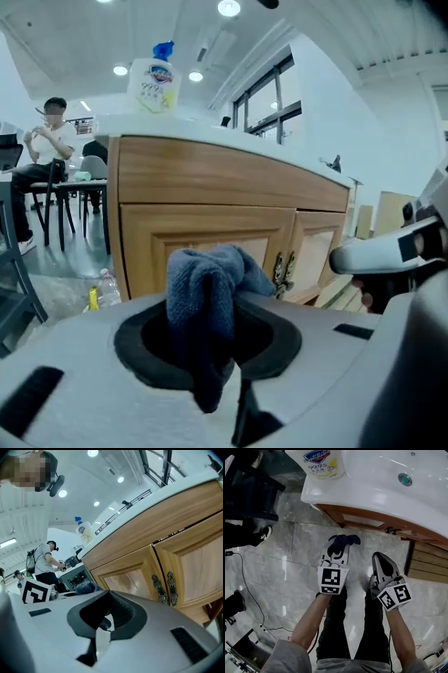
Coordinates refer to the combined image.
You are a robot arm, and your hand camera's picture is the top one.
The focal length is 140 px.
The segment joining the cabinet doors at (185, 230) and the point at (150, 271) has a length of 72 mm.
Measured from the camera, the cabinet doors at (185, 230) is 165 mm away.
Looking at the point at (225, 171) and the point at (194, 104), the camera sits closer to the point at (225, 171).
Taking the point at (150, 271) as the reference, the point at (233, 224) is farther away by 37 mm.
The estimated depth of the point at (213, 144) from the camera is 153 mm.
